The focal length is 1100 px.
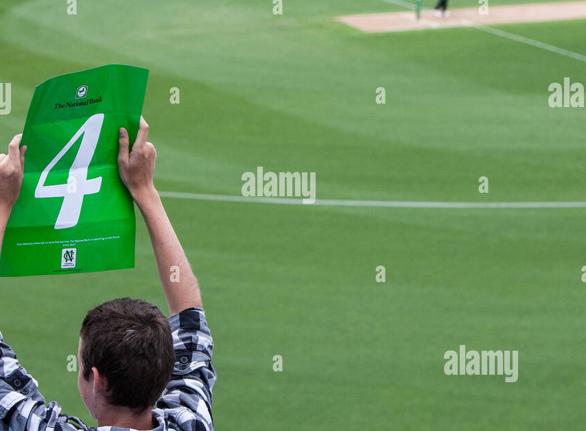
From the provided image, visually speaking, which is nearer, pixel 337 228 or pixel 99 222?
pixel 99 222

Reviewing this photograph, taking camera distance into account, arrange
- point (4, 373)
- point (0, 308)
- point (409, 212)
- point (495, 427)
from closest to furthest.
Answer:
point (4, 373) → point (495, 427) → point (0, 308) → point (409, 212)

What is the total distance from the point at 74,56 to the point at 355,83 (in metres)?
7.87

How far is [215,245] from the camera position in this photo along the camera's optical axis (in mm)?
17469

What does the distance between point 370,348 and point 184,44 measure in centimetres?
1832

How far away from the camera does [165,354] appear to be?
13.9 ft

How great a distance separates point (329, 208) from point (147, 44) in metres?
13.7

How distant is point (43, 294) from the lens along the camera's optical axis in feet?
52.1

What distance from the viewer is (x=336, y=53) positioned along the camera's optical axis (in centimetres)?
2976

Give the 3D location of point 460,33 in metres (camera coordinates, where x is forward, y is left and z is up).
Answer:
(31.86, -4.81, 5.25)

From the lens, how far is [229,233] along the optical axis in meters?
18.0

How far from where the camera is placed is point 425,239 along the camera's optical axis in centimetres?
1775

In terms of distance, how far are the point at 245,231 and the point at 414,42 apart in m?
14.4

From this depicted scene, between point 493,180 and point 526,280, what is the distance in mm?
4650

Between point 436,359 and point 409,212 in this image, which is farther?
point 409,212

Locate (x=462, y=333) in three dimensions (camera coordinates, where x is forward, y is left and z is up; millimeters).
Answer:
(14645, -2250, -1568)

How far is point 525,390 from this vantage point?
1339 centimetres

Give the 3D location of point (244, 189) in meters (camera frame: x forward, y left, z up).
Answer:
(20.10, 0.88, 0.47)

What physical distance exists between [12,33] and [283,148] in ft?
43.2

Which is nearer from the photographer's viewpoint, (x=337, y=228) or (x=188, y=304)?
(x=188, y=304)

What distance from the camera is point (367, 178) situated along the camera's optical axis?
2069 cm

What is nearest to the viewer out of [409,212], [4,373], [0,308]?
[4,373]

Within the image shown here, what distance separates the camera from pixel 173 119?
24.1 m
